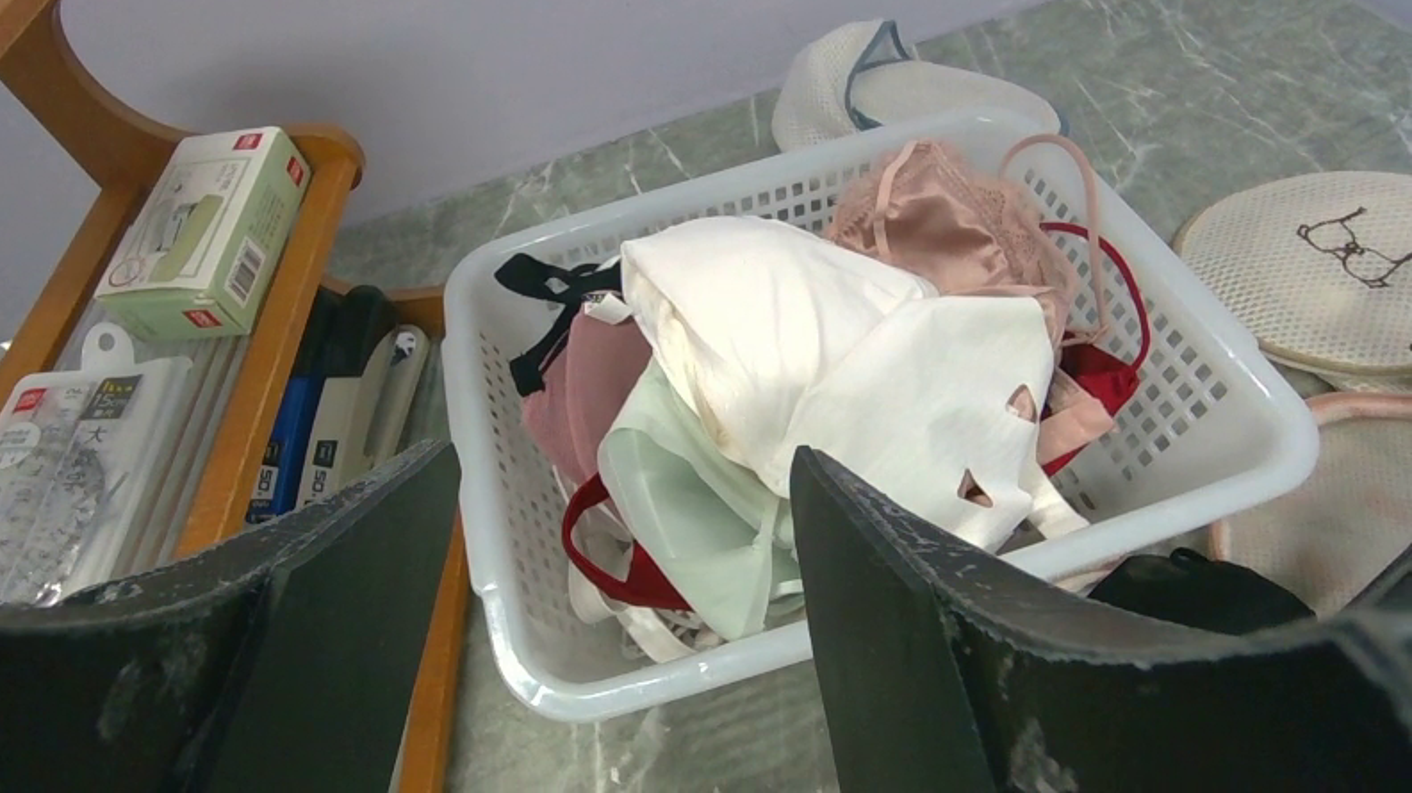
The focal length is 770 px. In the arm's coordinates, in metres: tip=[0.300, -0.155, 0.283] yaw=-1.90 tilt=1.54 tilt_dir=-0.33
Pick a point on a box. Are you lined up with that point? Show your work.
Box: at (186, 277)
Going straight down, the gripper lands at: (696, 698)
Gap right in the image ≈ -0.210 m
Gap up in the image ≈ 0.156 m
Image right, in the arm's axes = (cos(yaw), sin(yaw)) = (cos(-1.90), sin(-1.90)) = (-0.323, -0.946)
Image up, in the arm's axes = (-sin(yaw), cos(yaw)) = (0.946, -0.323)
Move = gap right × image right + gap up × image up = -0.210 × (-0.323, -0.946) + 0.156 × (0.946, -0.323) = (0.215, 0.148) m
New position = tip + move = (0.300, -0.155) + (0.215, 0.148) = (0.515, -0.007) m
Distance to move = √(0.215² + 0.148²) = 0.261 m
Lined up (within 0.02 m)? 0.261 ≥ 0.02, so no
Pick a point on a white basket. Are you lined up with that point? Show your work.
White basket: at (1209, 449)
Going straight down, the gripper lands at: (696, 698)
Gap right in the image ≈ 0.232 m
Gap up in the image ≈ 0.104 m
Image right, in the arm's axes = (cos(yaw), sin(yaw)) = (cos(-1.90), sin(-1.90)) = (-0.323, -0.946)
Image up, in the arm's axes = (-sin(yaw), cos(yaw)) = (0.946, -0.323)
Move = gap right × image right + gap up × image up = 0.232 × (-0.323, -0.946) + 0.104 × (0.946, -0.323) = (0.023, -0.253) m
New position = tip + move = (0.300, -0.155) + (0.023, -0.253) = (0.323, -0.408) m
Distance to move = √(0.023² + (-0.253)²) = 0.254 m
Lined up (within 0.02 m)? 0.254 ≥ 0.02, so no
